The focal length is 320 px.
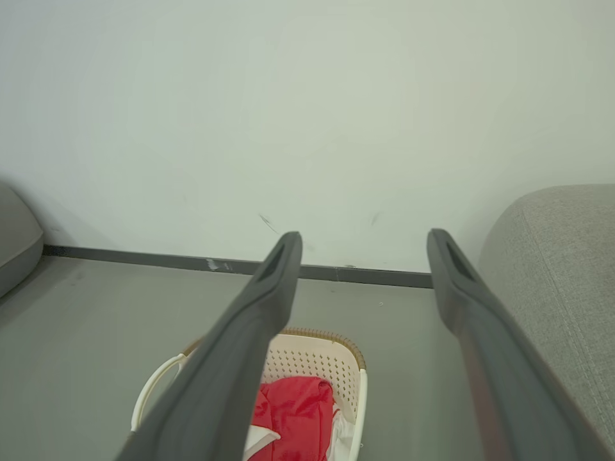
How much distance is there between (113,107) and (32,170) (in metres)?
0.364

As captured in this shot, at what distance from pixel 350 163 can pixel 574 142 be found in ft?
1.196

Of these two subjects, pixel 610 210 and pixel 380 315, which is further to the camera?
pixel 380 315

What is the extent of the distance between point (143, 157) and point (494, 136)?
696 millimetres

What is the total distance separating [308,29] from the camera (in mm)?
498

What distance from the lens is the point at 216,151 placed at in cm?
67.0

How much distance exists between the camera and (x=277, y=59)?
53.7 cm

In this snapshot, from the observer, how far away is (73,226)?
94.5 centimetres

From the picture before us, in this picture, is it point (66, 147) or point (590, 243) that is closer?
point (590, 243)

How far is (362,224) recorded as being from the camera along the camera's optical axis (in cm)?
66.1

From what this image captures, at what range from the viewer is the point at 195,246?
33.43 inches

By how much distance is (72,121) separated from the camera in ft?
2.418

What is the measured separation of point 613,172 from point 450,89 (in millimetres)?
300

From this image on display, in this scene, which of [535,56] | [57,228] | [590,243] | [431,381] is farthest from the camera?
[57,228]

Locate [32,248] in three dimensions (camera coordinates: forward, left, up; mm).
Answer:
(916, 733, -49)

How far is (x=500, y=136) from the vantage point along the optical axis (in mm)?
487

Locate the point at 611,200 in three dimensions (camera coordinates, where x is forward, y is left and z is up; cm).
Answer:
(32.6, -35.2, 3.7)

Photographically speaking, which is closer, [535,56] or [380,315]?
[535,56]

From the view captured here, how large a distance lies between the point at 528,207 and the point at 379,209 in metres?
0.285

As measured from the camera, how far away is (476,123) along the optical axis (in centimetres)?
48.9

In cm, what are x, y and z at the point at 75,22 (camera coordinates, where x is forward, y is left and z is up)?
(61.0, 40.2, 36.3)

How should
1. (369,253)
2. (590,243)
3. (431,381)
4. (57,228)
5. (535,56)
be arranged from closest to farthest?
(590,243)
(535,56)
(431,381)
(369,253)
(57,228)

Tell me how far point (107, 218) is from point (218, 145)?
0.431m
